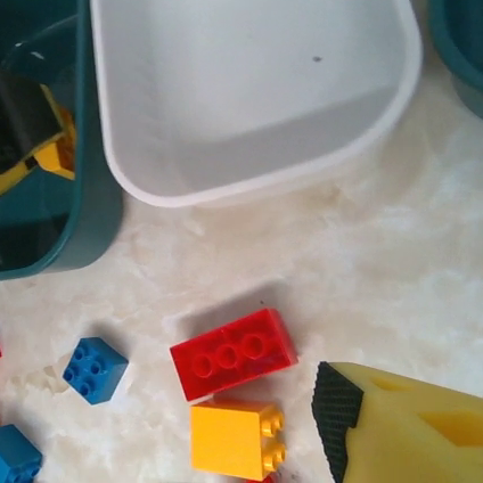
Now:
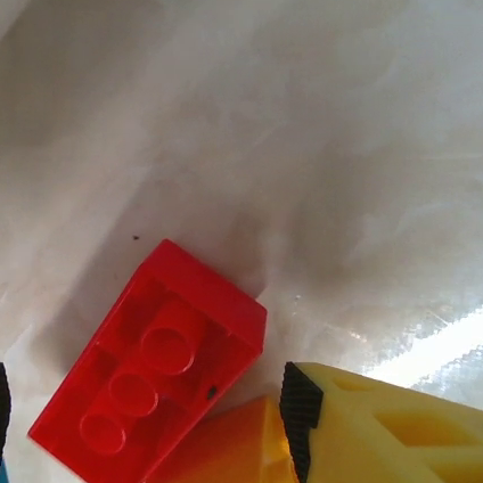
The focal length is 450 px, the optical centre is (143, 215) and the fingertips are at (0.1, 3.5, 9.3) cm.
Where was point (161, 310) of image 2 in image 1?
[260, 330]
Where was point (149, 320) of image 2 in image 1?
[252, 332]
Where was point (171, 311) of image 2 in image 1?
[263, 334]
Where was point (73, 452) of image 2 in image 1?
[184, 367]
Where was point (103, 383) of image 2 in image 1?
[215, 346]
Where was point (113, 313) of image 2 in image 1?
[236, 322]
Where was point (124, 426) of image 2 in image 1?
[214, 368]
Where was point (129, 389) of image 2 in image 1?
[225, 354]
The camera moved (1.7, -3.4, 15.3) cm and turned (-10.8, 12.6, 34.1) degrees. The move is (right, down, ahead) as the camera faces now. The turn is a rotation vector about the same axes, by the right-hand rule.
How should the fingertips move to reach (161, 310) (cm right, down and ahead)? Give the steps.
Same point in image 1: (260, 330)
Lens distortion: small
Without the rotation = (260, 330) rotated by (10.8, -12.6, -34.1) degrees = (180, 192)
Parallax in y = 192 − 310 = -118 px
Pixels from centre = 192 − 215 = -23 px
Depth = (focal length × move down − pixels from centre × move ahead) / parallax = (450 × (-3.4) − (-23) × 15.3) / (-118) = (-1530 − (-351.9)) / (-118) = -1178.1 / (-118) = 10.0 cm
Right of the camera = (x − centre x) × depth / focal length = (161 − 143) × 10.0 / 450 = 0.4 cm
Down from the camera = (y − centre y) × depth / focal length = (310 − 215) × 10.0 / 450 = 2.1 cm
Offset = (right, down, depth) − fingertips = (0.4, 2.1, 10.0) − (0.1, 3.5, 9.3) = (0.3, -1.4, 0.7) cm
If I closed now, would that point be between the fingertips? maybe
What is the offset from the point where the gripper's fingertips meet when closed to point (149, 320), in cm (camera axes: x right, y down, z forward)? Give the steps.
Same point in image 1: (252, 332)
Lens distortion: small
Without the rotation = (252, 332) rotated by (10.8, -12.6, -34.1) degrees = (175, 198)
Parallax in y = 198 − 320 = -122 px
Pixels from centre = 198 − 215 = -17 px
Depth = (focal length × move down − pixels from centre × move ahead) / parallax = (450 × (-3.4) − (-17) × 15.3) / (-122) = (-1530 − (-260.1)) / (-122) = -1269.9 / (-122) = 10.4 cm
Right of the camera = (x − centre x) × depth / focal length = (149 − 143) × 10.4 / 450 = 0.1 cm
Down from the camera = (y − centre y) × depth / focal length = (320 − 215) × 10.4 / 450 = 2.4 cm
Offset = (right, down, depth) − fingertips = (0.1, 2.4, 10.4) − (0.1, 3.5, 9.3) = (0.0, -1.1, 1.1) cm
If I closed now, would that point be between the fingertips? maybe
